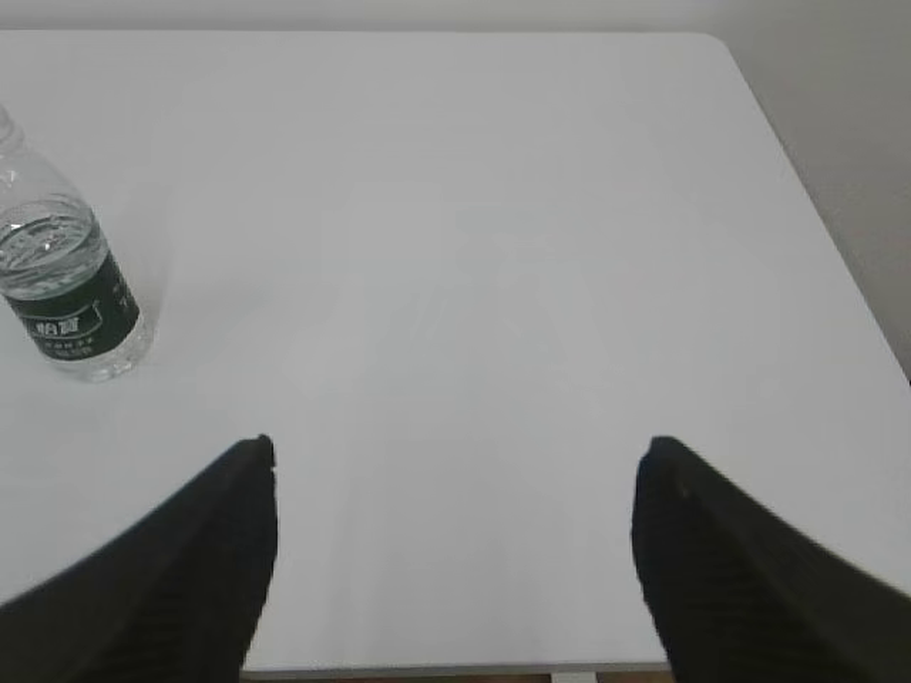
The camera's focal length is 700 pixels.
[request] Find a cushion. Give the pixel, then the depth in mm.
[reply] no cushion in this image
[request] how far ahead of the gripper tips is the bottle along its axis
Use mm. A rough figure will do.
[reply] 246
